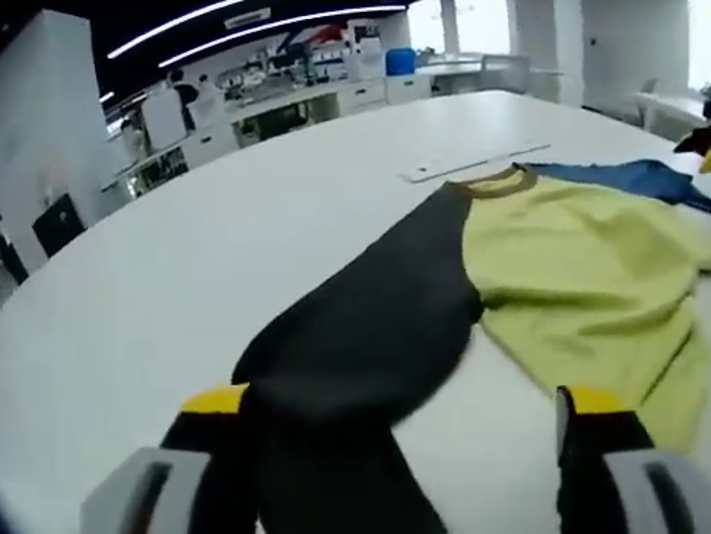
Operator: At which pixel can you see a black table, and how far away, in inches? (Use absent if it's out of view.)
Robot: absent
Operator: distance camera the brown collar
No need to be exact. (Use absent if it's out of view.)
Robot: Roughly 14 in
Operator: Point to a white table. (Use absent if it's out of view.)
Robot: 142,298
